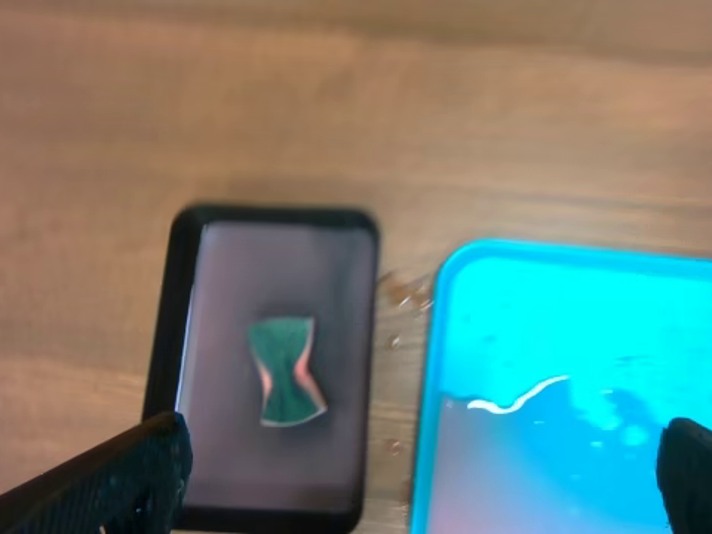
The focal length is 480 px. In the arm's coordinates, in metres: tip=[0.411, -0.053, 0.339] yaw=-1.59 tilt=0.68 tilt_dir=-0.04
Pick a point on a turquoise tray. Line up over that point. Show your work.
Turquoise tray: at (595, 341)
Where the gripper would land: (417, 392)
Offset right in the image: about 0.161 m
Offset up in the image: about 0.045 m
Image right, in the arm's axes = (cos(yaw), sin(yaw)) = (cos(-1.59), sin(-1.59)) = (-0.019, -1.000)
Image up, in the arm's axes = (-sin(yaw), cos(yaw)) = (1.000, -0.019)
Move = offset right * image right + offset up * image up = 0.161 * (-0.019, -1.000) + 0.045 * (1.000, -0.019) = (0.042, -0.162) m
Goal = tip + move = (0.411, -0.053) + (0.042, -0.162) = (0.453, -0.215) m
Length of the move = sqrt(0.042^2 + (-0.162)^2) = 0.167 m
Lined up to begin with (within 0.02 m)? 0.167 >= 0.02, so no
